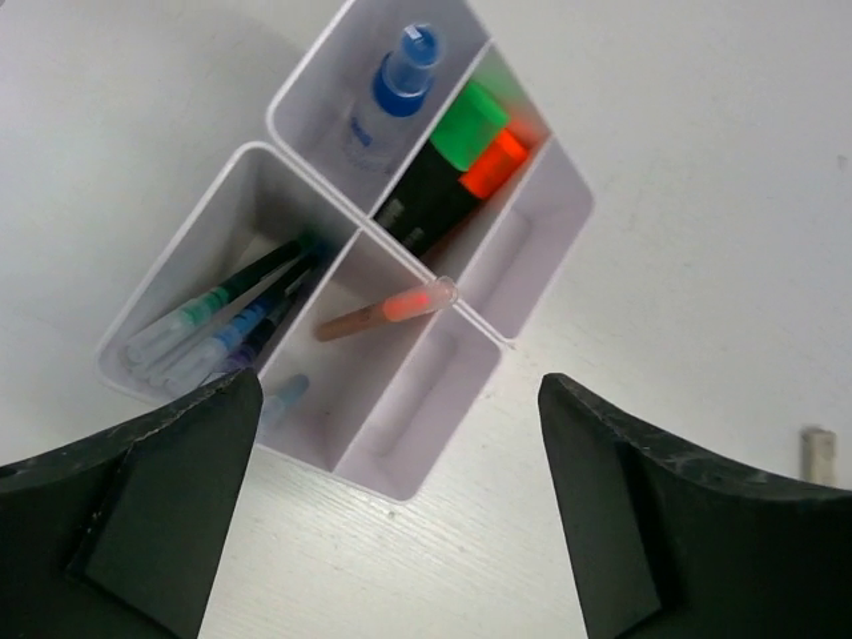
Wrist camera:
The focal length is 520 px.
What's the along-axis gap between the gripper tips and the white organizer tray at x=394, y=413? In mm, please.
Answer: 82 mm
